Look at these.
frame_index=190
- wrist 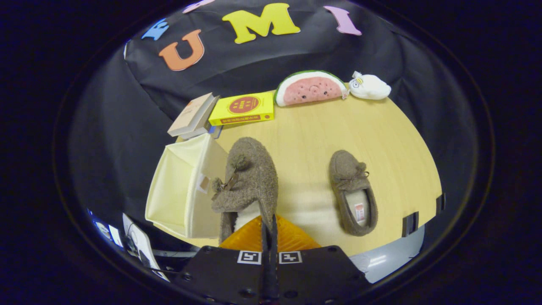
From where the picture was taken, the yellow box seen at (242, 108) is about 508 millimetres away.
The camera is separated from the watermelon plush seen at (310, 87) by 442 millimetres.
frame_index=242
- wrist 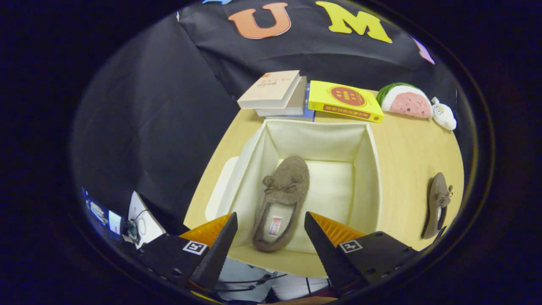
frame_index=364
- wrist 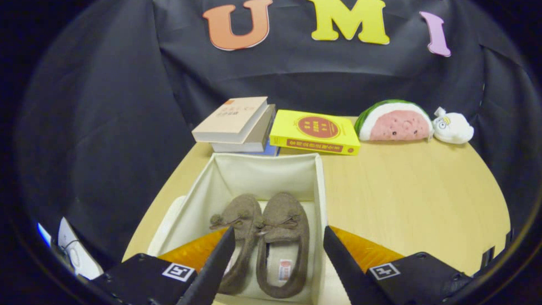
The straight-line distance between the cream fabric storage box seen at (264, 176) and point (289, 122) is 297 millimetres.
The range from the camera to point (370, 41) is 537 millimetres.
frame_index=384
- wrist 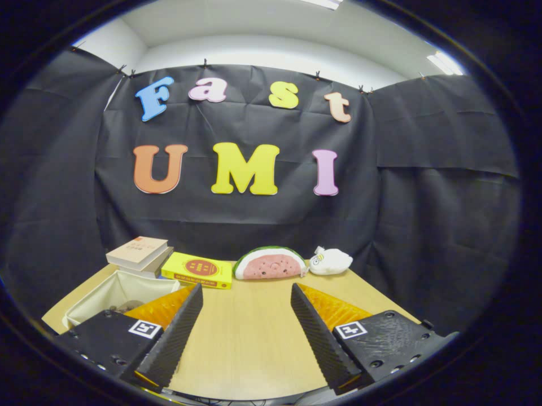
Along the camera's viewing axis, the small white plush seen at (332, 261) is 713 millimetres out.
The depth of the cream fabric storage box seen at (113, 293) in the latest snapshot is 274 millimetres.
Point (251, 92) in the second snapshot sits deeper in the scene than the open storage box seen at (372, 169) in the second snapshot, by 288 millimetres.
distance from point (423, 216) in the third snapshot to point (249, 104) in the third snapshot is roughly 658 millimetres
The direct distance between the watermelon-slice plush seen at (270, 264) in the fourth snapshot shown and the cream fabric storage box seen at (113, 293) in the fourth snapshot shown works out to 566 millimetres.
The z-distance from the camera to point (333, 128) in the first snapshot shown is 414 millimetres.
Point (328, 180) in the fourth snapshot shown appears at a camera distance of 1047 millimetres.
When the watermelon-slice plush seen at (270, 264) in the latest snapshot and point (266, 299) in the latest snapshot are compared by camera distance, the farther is the watermelon-slice plush seen at (270, 264) in the latest snapshot.
